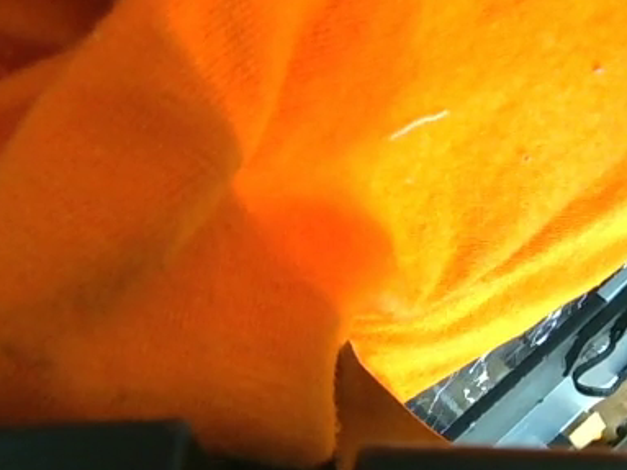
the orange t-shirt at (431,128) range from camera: 114 mm.
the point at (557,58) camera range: 124 mm.
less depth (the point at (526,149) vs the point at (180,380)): The point at (180,380).
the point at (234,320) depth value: 78 mm.
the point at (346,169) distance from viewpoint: 101 mm.
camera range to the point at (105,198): 69 mm.
